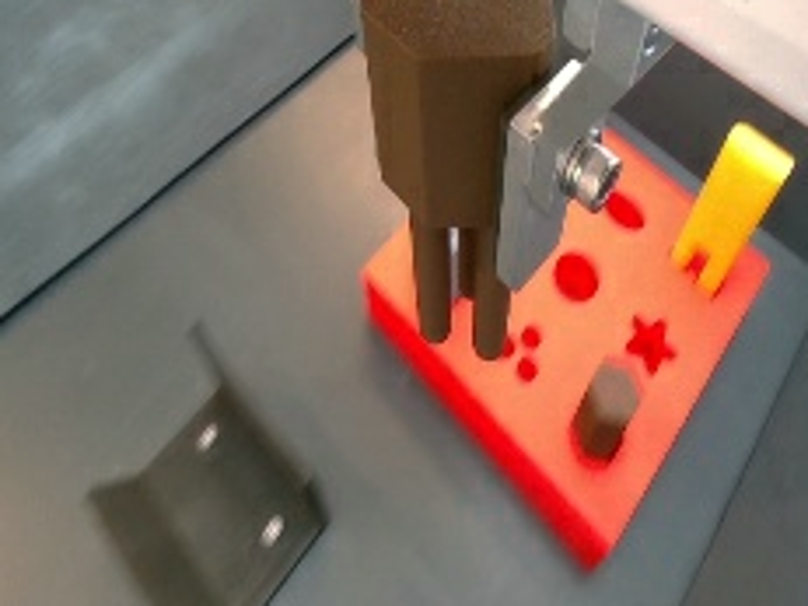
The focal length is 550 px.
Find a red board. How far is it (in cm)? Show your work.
Pixel: (610, 285)
Edges: (470, 425), (690, 205)
Span in the image = sqrt((690 - 470)^2 + (425 - 205)^2) = 311 px
True span: about 23.2 cm
Depth = focal length * true span / span in the image = 550 * 23.2 / 311 = 41.0 cm
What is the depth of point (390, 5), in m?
0.121
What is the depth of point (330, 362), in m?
0.443
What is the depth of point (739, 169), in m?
0.355
